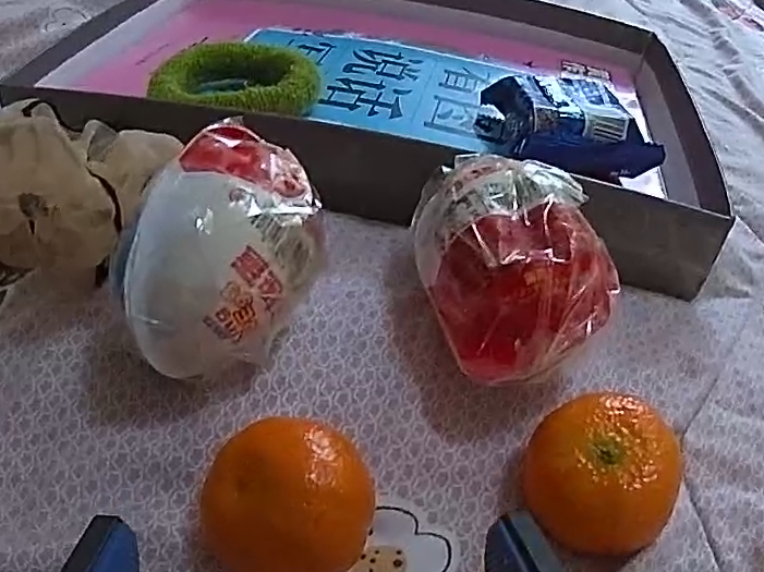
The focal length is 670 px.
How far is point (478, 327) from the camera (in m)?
0.163
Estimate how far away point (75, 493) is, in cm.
15.6
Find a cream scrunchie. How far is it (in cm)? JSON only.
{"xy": [29, 202], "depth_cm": 16.7}
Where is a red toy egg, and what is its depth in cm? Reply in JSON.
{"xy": [514, 267], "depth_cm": 15.7}
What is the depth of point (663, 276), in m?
0.221
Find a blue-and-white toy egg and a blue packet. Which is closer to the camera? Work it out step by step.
Blue-and-white toy egg: pixel (220, 283), depth: about 15.2 cm
Blue packet: pixel (564, 120), depth: about 24.5 cm
Comparison: 15.2 < 24.5
Closer to the camera: blue-and-white toy egg
